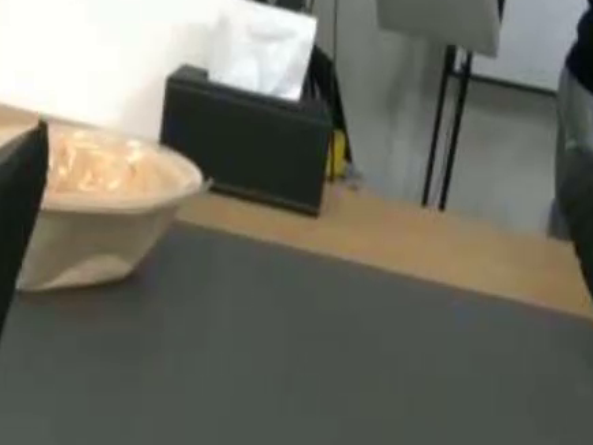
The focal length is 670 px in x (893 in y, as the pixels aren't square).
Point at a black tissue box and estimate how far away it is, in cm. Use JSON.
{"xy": [258, 146], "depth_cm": 76.8}
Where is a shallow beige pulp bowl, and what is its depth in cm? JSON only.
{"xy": [108, 228], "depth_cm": 46.9}
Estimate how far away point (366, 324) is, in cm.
54.7
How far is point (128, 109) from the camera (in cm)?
93.0
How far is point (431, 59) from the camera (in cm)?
308.0
